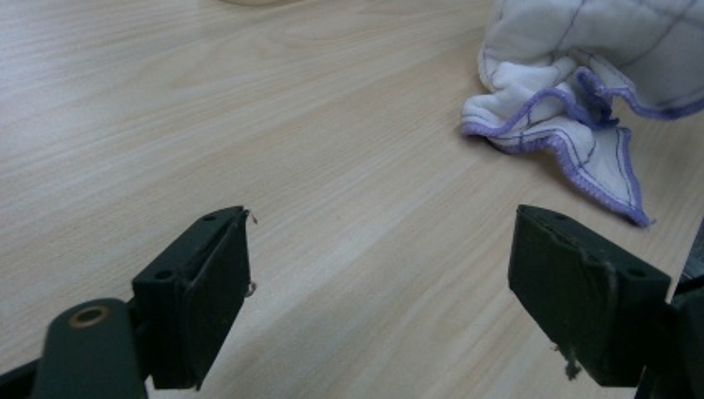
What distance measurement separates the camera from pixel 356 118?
0.659 feet

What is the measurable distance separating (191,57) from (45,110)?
0.076m

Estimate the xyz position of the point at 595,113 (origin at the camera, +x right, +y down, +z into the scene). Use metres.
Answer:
(0.138, -0.049, 0.203)

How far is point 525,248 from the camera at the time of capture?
9.0 centimetres

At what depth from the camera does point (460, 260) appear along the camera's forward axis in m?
0.158

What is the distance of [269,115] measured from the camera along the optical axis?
188mm

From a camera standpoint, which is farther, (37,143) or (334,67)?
(334,67)

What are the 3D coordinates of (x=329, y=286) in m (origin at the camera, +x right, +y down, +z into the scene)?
(-0.009, 0.033, 0.138)

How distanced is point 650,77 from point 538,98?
2.24 inches

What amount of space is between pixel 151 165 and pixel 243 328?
0.273ft

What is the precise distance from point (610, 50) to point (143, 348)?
240 millimetres

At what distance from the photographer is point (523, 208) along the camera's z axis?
9.3 cm

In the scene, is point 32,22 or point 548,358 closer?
point 548,358

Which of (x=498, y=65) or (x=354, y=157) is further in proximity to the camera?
(x=498, y=65)

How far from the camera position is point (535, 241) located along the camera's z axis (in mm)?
86

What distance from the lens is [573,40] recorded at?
0.196m

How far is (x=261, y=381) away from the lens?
0.374ft
